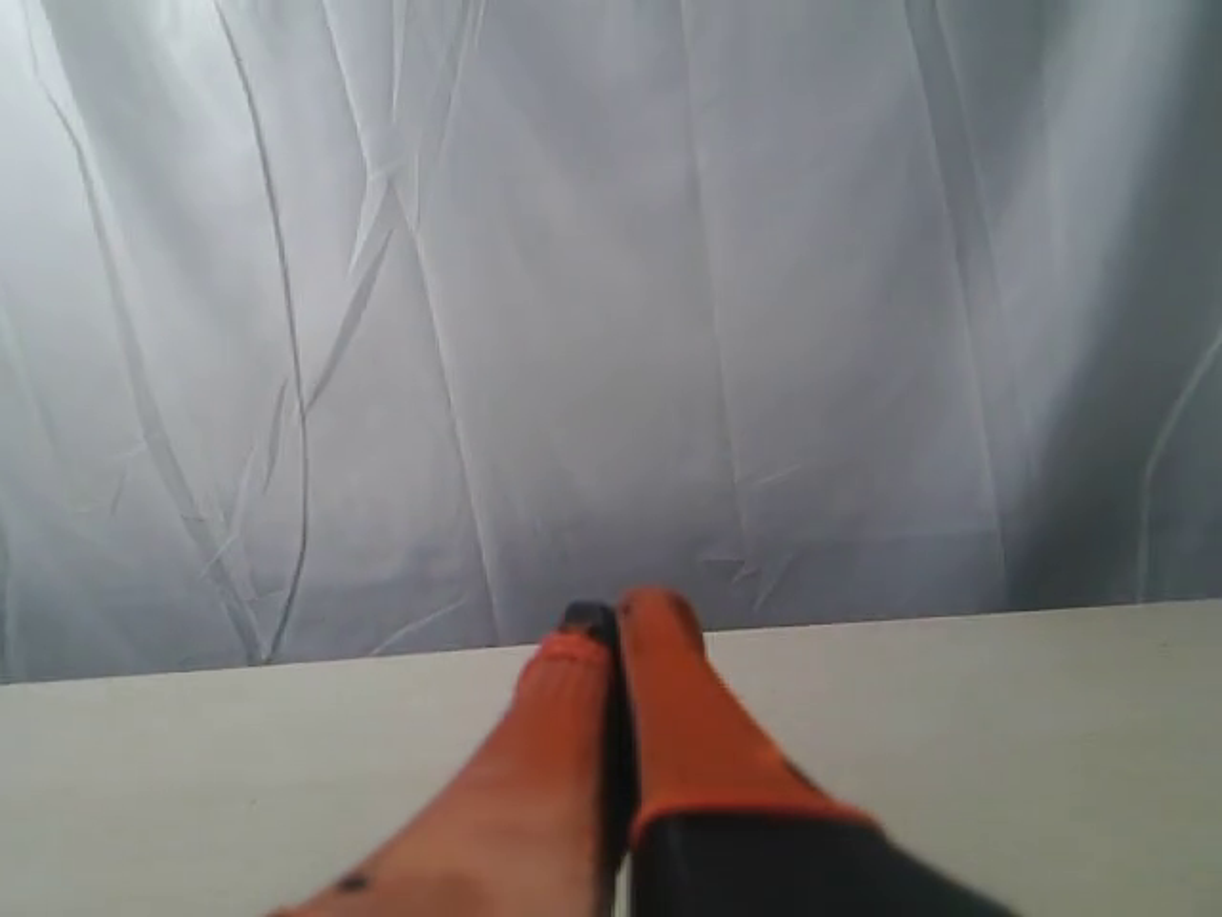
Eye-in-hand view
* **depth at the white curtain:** 86.9 centimetres
